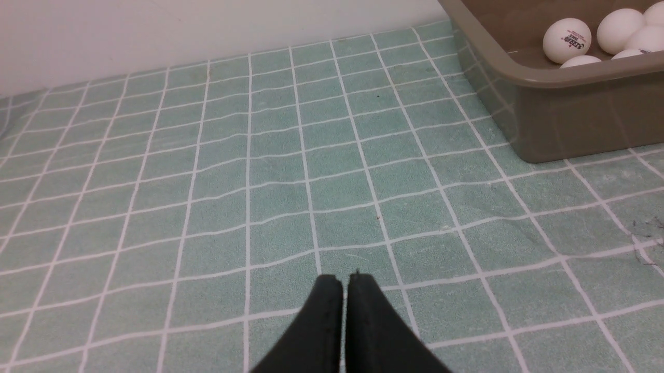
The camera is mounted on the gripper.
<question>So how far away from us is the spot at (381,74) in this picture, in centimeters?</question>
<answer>47.7</answer>
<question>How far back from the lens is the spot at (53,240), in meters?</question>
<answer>0.353</answer>
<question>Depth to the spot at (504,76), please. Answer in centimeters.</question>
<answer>27.9</answer>
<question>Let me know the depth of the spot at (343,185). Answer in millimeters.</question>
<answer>356</answer>
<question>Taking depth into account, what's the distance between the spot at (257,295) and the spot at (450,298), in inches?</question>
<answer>4.6</answer>
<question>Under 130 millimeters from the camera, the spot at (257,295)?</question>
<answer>no</answer>
